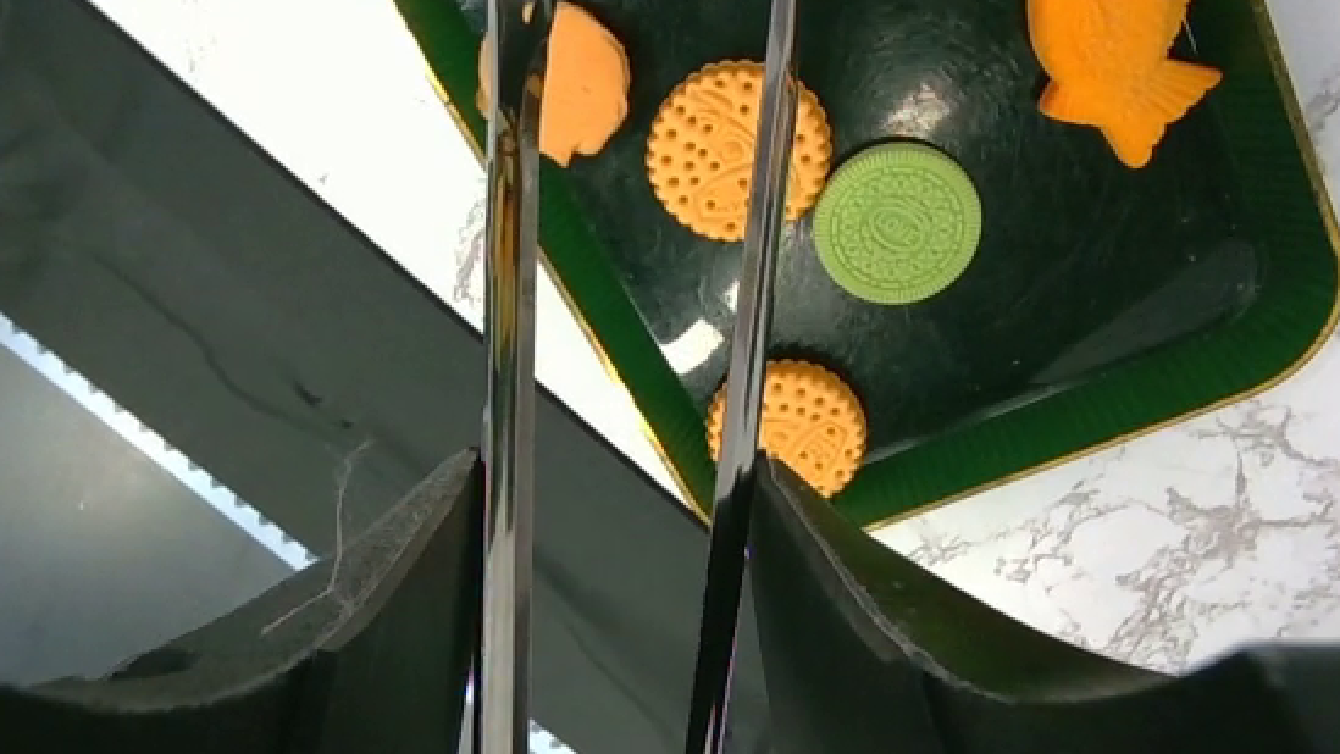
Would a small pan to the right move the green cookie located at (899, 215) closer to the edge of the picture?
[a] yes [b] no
[b]
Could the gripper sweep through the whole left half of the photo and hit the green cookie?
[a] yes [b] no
[b]
